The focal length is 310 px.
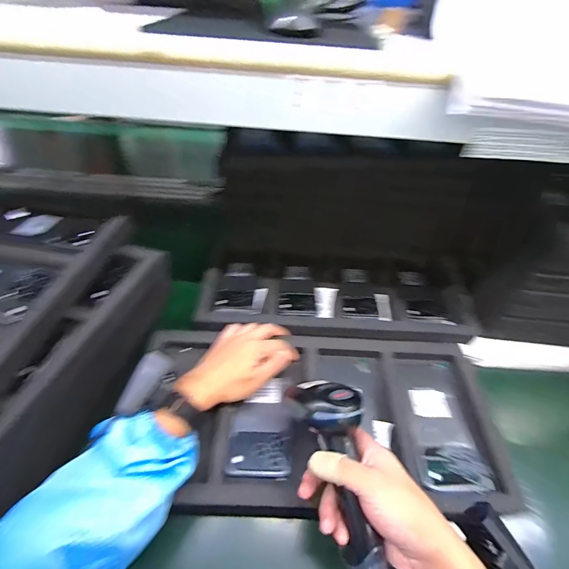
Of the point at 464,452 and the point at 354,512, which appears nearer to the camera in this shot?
the point at 354,512

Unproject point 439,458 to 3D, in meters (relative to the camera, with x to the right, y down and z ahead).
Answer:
(0.195, 0.219, 0.387)

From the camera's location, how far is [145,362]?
0.349 m

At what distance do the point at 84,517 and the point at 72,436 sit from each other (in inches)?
6.46

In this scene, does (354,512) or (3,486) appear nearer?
(354,512)

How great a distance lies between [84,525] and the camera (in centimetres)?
26.3

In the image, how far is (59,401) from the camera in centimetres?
34.5

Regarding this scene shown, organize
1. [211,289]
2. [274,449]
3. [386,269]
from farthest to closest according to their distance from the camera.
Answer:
[386,269]
[211,289]
[274,449]

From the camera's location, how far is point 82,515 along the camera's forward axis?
0.266 metres

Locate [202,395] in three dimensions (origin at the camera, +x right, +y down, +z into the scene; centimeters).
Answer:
(-9.7, 13.2, 36.3)

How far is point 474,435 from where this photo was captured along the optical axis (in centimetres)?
40.5

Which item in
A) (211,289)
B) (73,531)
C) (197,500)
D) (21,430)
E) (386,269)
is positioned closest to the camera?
(73,531)

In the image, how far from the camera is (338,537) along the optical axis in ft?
0.888

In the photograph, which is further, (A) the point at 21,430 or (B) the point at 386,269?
(B) the point at 386,269

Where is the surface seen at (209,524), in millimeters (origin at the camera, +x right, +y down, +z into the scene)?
(-99, 317, 405)

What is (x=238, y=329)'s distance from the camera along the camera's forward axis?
45.9 cm

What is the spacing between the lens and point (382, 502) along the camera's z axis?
0.253 metres

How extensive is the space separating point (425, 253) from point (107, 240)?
2.280ft

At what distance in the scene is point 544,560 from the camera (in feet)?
1.393

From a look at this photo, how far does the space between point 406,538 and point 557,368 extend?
0.478 metres

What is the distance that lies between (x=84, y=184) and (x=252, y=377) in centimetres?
92.4

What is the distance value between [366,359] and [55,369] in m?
0.400

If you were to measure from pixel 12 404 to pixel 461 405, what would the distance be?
0.537m
